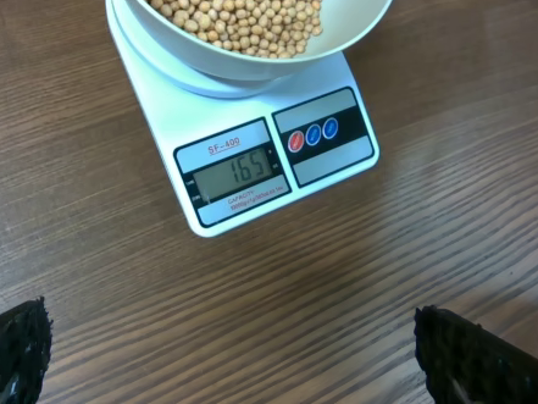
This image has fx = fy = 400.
**Question:** how much further forward from the gripper tips to the scale seen at (x=216, y=123)
Answer in cm. No need to be exact. Don't use digits.
**Answer:** eighteen centimetres

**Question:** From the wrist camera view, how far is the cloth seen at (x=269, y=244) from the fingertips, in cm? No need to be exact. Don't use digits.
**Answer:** no cloth in this image

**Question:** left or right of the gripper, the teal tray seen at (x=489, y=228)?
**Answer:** not in the image

